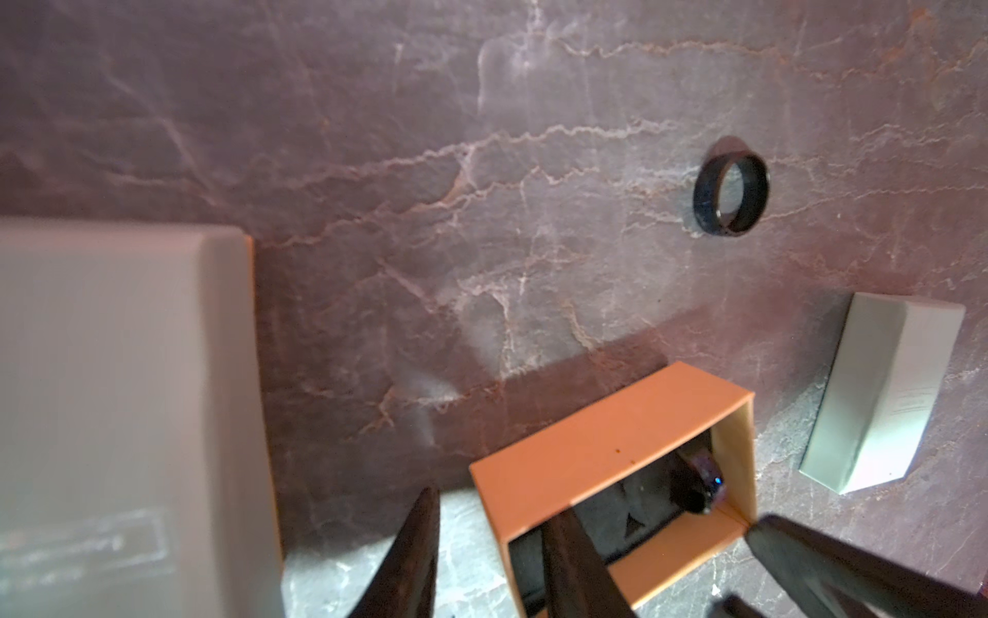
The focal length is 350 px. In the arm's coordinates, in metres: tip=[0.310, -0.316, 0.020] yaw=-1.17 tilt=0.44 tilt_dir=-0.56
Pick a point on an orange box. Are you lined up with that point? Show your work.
Orange box: pixel (553, 468)
Spot straight below the gripper: (490, 503)
Offset right in the picture ≈ 0.013 m
Offset up in the picture ≈ 0.013 m
Picture right, in the arm's axes = (cos(yaw), sin(yaw)) = (cos(-1.17), sin(-1.17)) = (0.390, -0.921)
Picture up, in the arm's axes = (-sin(yaw), cos(yaw)) = (0.921, 0.390)
Move = offset right × picture right + offset up × picture up = 0.013 × (0.390, -0.921) + 0.013 × (0.921, 0.390) = (0.017, -0.007) m
Target = tip + move = (0.310, -0.316) + (0.017, -0.007) = (0.327, -0.323) m
Distance to move = √(0.017² + (-0.007)²) = 0.018 m
Lined up (within 0.02 m)? 0.018 < 0.02, so yes
